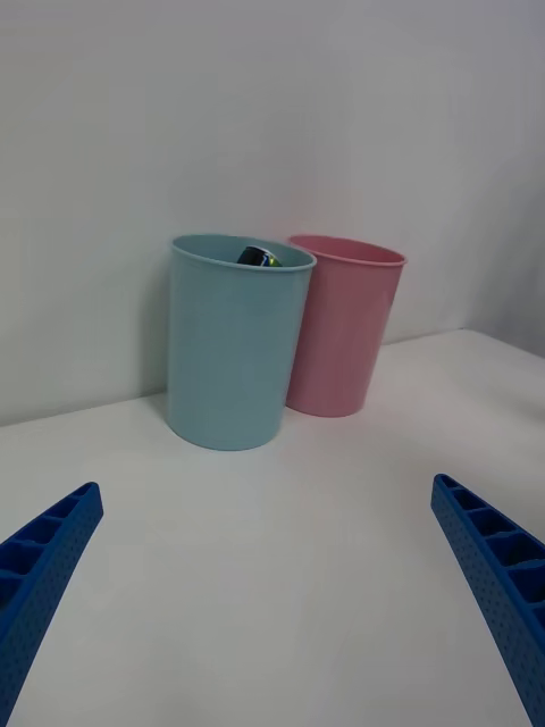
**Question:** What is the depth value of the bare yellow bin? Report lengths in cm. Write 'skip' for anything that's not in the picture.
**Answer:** skip

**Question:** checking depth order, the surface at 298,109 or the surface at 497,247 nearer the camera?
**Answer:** the surface at 298,109

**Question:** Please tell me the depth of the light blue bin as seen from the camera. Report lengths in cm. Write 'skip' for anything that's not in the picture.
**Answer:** approx. 45.0 cm

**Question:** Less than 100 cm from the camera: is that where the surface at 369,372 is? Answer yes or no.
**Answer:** yes

